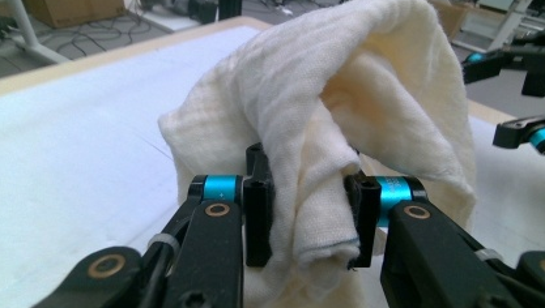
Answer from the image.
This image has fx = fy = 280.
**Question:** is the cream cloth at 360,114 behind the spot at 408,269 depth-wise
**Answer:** yes

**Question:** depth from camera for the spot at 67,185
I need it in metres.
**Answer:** approximately 0.211 metres

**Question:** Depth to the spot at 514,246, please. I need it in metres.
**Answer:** approximately 0.231 metres

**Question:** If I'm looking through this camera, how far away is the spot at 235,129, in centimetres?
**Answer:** approximately 11.1 centimetres

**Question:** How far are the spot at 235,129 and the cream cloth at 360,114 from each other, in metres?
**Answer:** approximately 0.047 metres

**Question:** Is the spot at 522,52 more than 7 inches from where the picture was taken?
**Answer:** yes

